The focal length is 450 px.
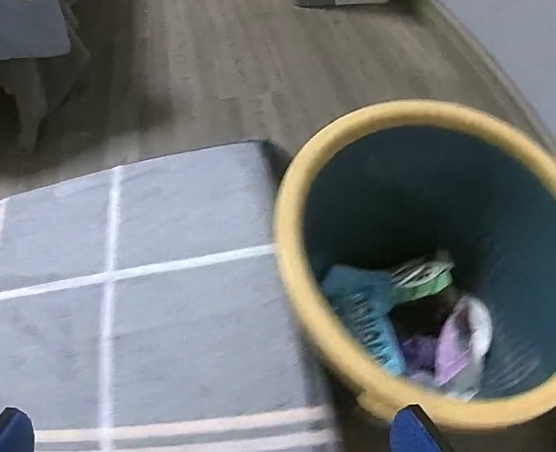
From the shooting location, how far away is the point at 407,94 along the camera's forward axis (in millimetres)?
772

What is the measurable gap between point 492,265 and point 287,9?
78.1cm

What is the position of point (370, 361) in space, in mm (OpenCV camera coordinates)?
(53, 74, 237)

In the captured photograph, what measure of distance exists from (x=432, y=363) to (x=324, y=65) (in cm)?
60.7

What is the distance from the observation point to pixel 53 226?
339 mm

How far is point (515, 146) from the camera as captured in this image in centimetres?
33.7

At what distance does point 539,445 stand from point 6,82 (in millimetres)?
981

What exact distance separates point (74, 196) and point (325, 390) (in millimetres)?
260

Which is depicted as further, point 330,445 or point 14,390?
point 14,390

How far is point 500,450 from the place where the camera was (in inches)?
17.04

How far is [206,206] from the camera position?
1.117ft

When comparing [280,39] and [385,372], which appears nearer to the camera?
[385,372]

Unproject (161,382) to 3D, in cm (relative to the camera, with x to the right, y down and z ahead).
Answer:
(-7.4, 10.0, 26.6)

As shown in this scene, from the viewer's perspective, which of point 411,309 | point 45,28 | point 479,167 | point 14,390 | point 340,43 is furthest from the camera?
point 340,43

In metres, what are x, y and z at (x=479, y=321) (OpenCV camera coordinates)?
(0.224, 0.096, 0.444)

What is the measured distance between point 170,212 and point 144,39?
0.731m

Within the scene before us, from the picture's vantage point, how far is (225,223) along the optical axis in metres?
0.330

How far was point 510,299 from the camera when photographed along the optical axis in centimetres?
40.2

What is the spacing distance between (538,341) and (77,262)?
1.282ft

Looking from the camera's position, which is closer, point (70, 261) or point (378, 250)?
point (70, 261)

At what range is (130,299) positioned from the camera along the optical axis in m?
0.300

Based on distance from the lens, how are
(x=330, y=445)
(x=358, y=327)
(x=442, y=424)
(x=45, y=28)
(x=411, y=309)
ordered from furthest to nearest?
(x=45, y=28)
(x=411, y=309)
(x=358, y=327)
(x=330, y=445)
(x=442, y=424)

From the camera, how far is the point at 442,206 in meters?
0.420
